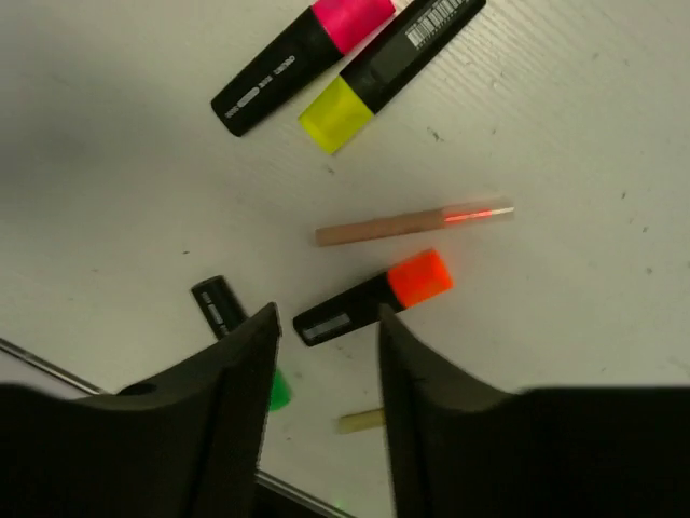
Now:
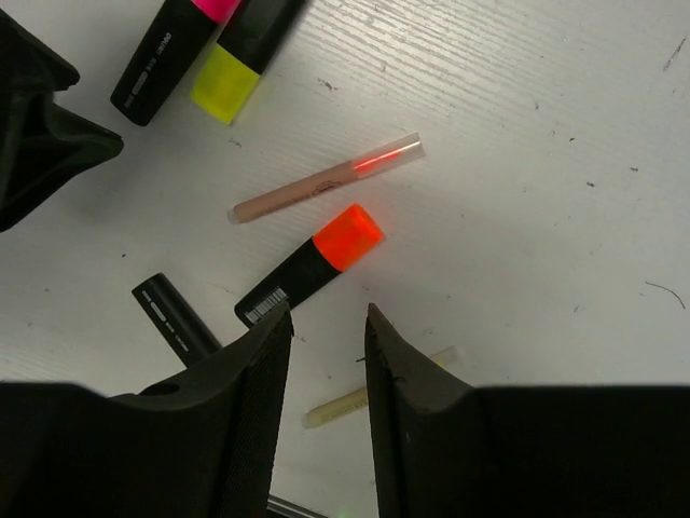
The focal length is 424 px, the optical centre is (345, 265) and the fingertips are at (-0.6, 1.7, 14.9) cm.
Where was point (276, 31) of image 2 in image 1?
[402, 78]
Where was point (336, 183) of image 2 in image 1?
[423, 229]
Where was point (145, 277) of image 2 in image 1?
[205, 277]
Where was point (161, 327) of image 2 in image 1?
[215, 328]
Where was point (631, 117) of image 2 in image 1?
out of view
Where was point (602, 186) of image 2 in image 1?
[659, 273]
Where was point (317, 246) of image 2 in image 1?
[388, 281]
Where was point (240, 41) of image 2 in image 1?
[365, 80]
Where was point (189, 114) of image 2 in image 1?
[288, 135]
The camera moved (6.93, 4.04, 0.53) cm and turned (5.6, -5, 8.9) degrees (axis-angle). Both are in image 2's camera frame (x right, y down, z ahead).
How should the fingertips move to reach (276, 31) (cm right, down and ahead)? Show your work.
In image 1: (402, 78)
Lens distortion: small
Corrected for the turn = (402, 78) rotated by (-5.6, 5, -8.9) degrees = (411, 114)
Parallax in x = 411 − 276 = 135 px
Pixels from centre = 411 − 345 = 66 px
Depth = (focal length × move right − pixels from centre × move ahead) / parallax = (424 × 6.93 − 66 × 0.53) / 135 = (2938.32 − 34.98) / 135 = 2903.34 / 135 = 21.5 cm
Right of the camera ≈ -3.6 cm
Down from the camera ≈ -12.0 cm
Offset = (right, down, depth) − fingertips = (-3.6, -12.0, 21.5) − (-0.6, 1.7, 14.9) = (-3.0, -13.7, 6.6) cm
Between the fingers? no
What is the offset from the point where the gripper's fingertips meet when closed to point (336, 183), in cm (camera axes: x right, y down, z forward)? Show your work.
In image 1: (423, 229)
Lens distortion: small
Corrected for the turn = (423, 229) rotated by (-5.6, 5, -8.9) degrees = (458, 255)
Parallax in x = 458 − 336 = 122 px
Pixels from centre = 458 − 345 = 113 px
Depth = (focal length × move right − pixels from centre × move ahead) / parallax = (424 × 6.93 − 113 × 0.53) / 122 = (2938.32 − 59.89) / 122 = 2878.43 / 122 = 23.6 cm
Right of the camera = (x − centre x) × depth / focal length = (336 − 345) × 23.6 / 424 = -0.5 cm
Down from the camera = (y − centre y) × depth / focal length = (183 − 265) × 23.6 / 424 = -4.6 cm
Offset = (right, down, depth) − fingertips = (-0.5, -4.6, 23.6) − (-0.6, 1.7, 14.9) = (0.1, -6.3, 8.7) cm
Between the fingers? no
